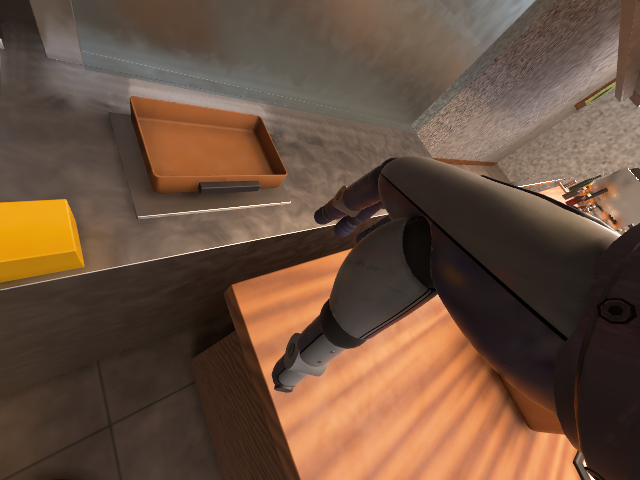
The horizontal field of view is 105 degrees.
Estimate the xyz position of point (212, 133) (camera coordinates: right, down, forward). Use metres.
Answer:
(-0.245, -0.242, 0.557)

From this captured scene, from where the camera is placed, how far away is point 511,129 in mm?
4090

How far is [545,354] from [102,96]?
0.723 metres

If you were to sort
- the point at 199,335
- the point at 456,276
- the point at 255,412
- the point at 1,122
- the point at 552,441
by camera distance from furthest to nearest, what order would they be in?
the point at 199,335
the point at 552,441
the point at 255,412
the point at 1,122
the point at 456,276

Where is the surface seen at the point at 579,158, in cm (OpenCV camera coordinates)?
(555.6, -174.5, 524.3)

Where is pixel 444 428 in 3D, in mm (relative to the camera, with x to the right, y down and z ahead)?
(224, 338, 440)

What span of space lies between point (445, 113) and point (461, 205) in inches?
126.45

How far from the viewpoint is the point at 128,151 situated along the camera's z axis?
46.0 cm

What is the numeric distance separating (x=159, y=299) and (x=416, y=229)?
0.704m

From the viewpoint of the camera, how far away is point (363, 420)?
0.369 m

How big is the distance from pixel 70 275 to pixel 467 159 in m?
5.475

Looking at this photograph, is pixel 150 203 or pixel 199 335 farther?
pixel 199 335

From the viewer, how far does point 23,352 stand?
542 mm

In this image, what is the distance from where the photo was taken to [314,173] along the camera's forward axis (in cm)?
73.2

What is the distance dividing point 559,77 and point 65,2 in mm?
4624

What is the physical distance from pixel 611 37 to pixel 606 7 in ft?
2.875

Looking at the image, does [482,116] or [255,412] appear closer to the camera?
[255,412]

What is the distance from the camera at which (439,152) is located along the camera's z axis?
11.933ft

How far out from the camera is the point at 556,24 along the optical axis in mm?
2088

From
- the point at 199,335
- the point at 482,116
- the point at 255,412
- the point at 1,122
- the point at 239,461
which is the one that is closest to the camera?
the point at 1,122

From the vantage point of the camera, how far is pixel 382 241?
0.084 metres

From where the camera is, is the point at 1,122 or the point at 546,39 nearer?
the point at 1,122

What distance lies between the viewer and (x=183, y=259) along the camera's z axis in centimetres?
45.6
